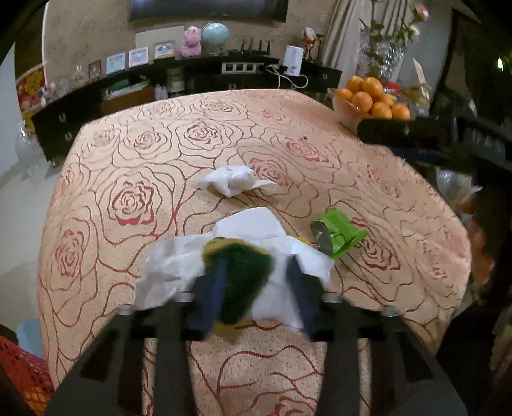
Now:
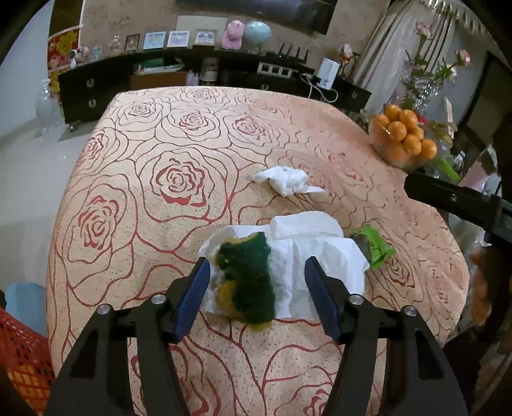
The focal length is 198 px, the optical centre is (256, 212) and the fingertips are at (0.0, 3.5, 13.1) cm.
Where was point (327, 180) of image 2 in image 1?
[283, 169]
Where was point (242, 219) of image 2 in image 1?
[187, 228]
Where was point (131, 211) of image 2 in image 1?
[93, 239]
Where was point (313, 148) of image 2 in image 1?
[269, 139]
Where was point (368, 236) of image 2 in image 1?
[327, 223]
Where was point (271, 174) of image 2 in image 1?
[211, 177]
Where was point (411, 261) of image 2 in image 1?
[393, 240]
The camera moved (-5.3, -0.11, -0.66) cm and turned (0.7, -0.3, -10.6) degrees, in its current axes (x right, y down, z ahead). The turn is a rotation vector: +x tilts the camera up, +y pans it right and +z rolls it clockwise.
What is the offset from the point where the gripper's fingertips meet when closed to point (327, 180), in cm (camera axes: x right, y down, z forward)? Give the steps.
In image 1: (283, 169)
Lens distortion: too large to triangulate
Depth ≈ 26.5 cm
Right of the camera ≈ 10.1 cm
Down from the camera ≈ -4.6 cm
Offset = (right, down, depth) − fingertips = (10.1, -4.6, 26.5) − (0.0, 3.5, 13.1) = (10.1, -8.1, 13.4) cm
Would the fingertips close on that exact spot? no
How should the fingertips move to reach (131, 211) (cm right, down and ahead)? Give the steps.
In image 1: (93, 239)
Lens distortion: too large to triangulate
Depth ≈ 16.0 cm
Right of the camera ≈ -11.8 cm
Down from the camera ≈ -0.1 cm
Offset = (right, down, depth) − fingertips = (-11.8, -0.1, 16.0) − (0.0, 3.5, 13.1) = (-11.8, -3.6, 2.9) cm
Would the fingertips close on that exact spot? no
